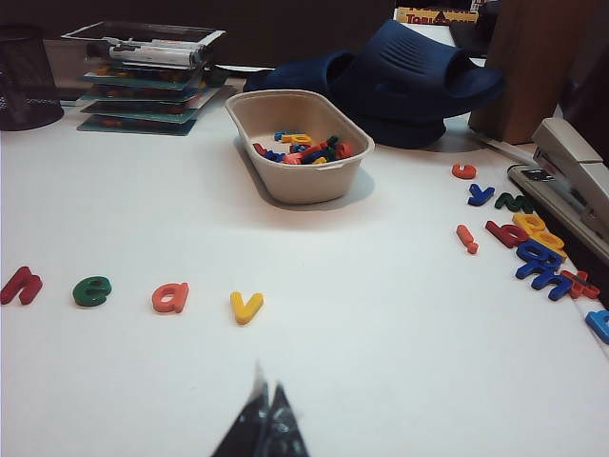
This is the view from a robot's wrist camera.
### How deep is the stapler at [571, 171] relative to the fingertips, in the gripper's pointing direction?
About 11.3 in.

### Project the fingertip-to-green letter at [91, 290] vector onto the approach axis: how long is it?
About 6.3 in.

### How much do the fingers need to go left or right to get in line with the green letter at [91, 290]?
Left 5.5 in.

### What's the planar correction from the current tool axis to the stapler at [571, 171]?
Right 9.0 in, down 2.9 in.

